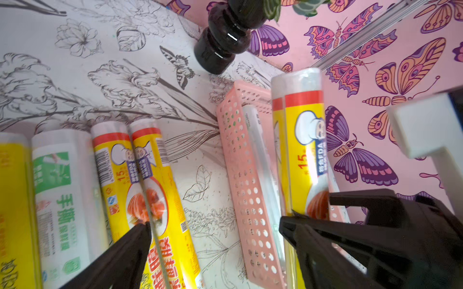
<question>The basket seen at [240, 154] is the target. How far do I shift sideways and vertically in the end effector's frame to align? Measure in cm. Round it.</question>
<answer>right 3, down 6</answer>
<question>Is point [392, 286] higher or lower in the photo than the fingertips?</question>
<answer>lower</answer>
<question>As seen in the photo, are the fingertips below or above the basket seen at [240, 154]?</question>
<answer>below</answer>
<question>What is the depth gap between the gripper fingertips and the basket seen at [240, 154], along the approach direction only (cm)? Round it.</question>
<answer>19</answer>
